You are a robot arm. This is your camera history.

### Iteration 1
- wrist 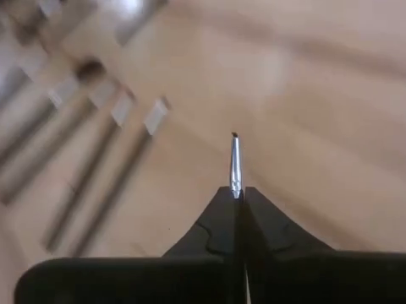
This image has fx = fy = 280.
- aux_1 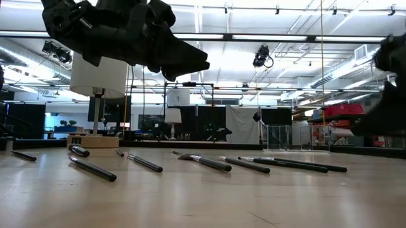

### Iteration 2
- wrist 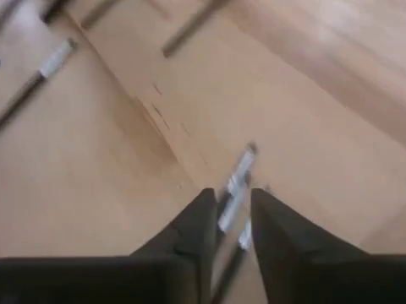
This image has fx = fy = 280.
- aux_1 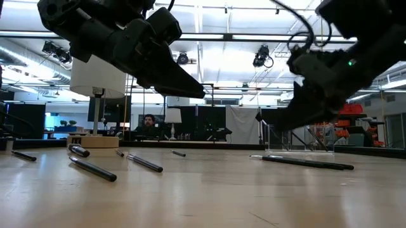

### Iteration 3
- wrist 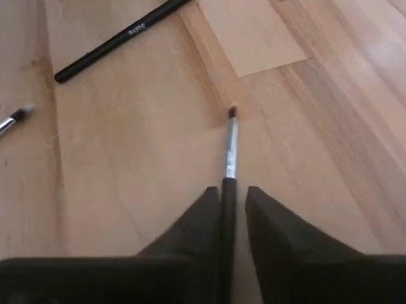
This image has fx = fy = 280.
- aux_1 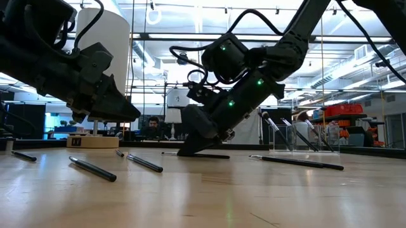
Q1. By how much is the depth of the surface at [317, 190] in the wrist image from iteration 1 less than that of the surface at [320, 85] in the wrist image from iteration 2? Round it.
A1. 0.03 metres

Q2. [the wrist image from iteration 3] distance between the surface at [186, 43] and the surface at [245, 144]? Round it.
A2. 0.05 metres

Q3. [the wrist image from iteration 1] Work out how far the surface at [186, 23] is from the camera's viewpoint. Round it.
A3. 0.30 metres

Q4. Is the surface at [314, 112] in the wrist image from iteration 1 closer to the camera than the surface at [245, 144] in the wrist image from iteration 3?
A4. No

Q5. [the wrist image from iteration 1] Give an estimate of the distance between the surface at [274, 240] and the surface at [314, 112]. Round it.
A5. 0.15 metres

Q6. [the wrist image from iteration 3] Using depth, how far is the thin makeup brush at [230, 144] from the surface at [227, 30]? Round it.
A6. 0.05 metres

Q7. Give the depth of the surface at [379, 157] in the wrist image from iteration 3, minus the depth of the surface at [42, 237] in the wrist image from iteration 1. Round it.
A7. -0.10 metres

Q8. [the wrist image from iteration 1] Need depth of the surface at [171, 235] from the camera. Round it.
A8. 0.16 metres

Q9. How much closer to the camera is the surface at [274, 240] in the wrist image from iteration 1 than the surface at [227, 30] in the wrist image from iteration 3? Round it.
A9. 0.04 metres

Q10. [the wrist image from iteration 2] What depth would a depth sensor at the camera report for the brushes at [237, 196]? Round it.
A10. 0.16 metres

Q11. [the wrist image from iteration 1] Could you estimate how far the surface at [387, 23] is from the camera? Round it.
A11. 0.23 metres

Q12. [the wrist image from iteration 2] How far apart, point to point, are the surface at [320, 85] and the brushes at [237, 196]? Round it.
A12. 0.10 metres

